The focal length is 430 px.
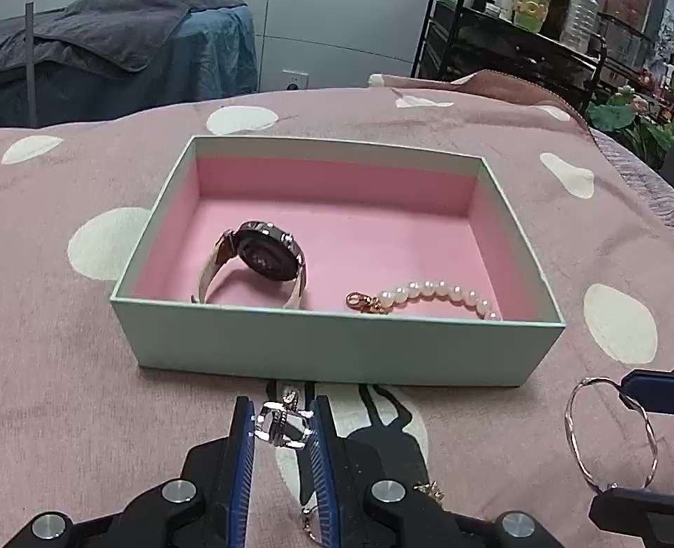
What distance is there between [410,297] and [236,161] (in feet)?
0.47

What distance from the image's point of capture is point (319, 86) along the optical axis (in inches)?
52.81

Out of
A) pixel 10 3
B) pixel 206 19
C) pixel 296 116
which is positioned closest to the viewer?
pixel 296 116

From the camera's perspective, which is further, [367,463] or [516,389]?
[516,389]

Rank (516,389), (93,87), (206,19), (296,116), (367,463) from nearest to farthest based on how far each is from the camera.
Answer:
(367,463) → (516,389) → (296,116) → (93,87) → (206,19)

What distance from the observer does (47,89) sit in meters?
0.62

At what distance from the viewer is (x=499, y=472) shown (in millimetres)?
171

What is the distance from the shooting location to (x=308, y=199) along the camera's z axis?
0.982 ft

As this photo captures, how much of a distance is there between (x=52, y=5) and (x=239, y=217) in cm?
159.3

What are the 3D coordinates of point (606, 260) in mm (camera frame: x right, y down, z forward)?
(216, -14, 294)

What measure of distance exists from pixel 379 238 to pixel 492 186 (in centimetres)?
8.3

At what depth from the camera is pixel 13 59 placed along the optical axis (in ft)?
1.88

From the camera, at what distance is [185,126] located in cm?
37.2

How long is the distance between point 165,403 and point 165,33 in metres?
0.74

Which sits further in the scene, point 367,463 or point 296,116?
point 296,116

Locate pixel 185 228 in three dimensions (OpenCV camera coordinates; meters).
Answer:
(-0.094, -0.029, 0.258)

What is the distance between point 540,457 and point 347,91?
16.94 inches

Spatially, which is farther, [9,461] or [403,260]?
[403,260]

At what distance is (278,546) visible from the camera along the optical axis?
0.14 metres

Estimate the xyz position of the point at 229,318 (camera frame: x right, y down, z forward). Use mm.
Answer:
(-42, 18, 165)

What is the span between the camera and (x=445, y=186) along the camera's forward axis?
0.963 feet

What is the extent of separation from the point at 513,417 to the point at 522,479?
34mm

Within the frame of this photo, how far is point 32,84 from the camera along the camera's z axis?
0.53 meters
